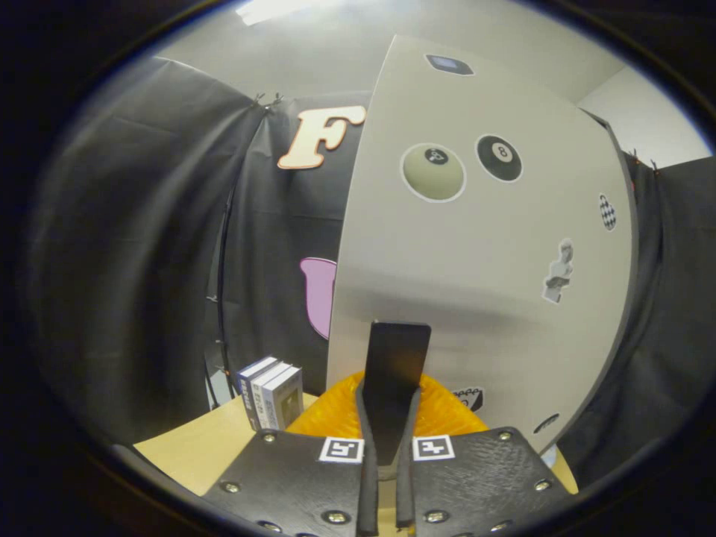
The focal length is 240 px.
Estimate the true distance between pixel column 230, row 360 and pixel column 233, row 169. Answer in meters. Digits only.
Answer:
0.804
How far away from the viewer does pixel column 184, row 268 sit? Answer in meters. Digits only.
Answer:
0.673
What distance separates pixel column 226, row 274 from the camera? Answer in meters. Digits only.
Answer:
0.770
Can you tell me which is farther away, pixel column 230, row 360 or pixel column 185, row 265?
Answer:
pixel column 230, row 360
depth from camera for pixel column 280, row 266
Answer in meters. Digits only.
Answer:
0.741
Is the separation between pixel column 233, row 169 and the camera under 0.38 meters? True or false?
Answer:
false
Please give distance of pixel column 280, row 266 from pixel column 226, row 274. Answer in meters. Digits only.
Answer:
0.222
how far pixel column 185, row 265 from pixel column 308, row 191
Answer in meters. Digits only.
Answer:
0.497
